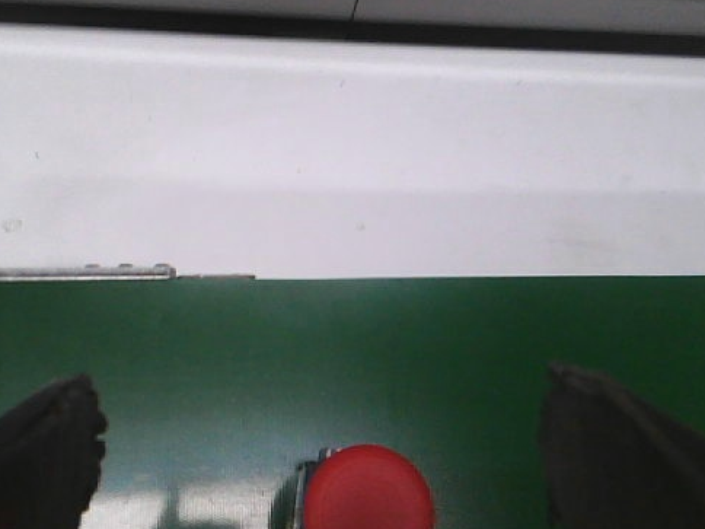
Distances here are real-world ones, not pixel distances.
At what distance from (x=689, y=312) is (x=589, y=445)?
250mm

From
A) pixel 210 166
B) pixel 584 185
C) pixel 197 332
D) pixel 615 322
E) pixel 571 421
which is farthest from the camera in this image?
pixel 584 185

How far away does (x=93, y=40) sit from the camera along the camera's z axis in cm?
39.2

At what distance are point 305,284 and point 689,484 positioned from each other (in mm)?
226

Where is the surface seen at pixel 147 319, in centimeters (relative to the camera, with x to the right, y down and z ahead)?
(-8.1, 2.2, 28.1)

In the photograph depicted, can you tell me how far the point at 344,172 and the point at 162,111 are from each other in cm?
10.5

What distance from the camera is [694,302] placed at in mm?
324

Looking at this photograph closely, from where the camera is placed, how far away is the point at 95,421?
0.355 feet

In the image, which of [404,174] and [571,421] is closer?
[571,421]

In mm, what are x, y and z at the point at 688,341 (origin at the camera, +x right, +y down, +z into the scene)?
(144, 33, 317)

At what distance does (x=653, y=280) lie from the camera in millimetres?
324

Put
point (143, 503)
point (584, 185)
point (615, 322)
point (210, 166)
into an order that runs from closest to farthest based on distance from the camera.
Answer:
point (143, 503)
point (615, 322)
point (210, 166)
point (584, 185)

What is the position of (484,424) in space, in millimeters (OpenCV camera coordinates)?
(53, 64, 291)

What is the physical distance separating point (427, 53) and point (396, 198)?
0.328 ft

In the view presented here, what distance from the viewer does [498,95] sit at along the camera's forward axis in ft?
1.403

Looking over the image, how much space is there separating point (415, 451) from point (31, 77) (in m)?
0.280

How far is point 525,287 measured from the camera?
312 mm

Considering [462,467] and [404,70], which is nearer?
[462,467]

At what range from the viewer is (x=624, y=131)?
0.433m

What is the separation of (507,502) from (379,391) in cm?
6.4

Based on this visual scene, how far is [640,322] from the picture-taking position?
1.038 ft

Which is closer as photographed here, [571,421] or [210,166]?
[571,421]

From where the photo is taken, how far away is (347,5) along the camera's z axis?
15.72 inches
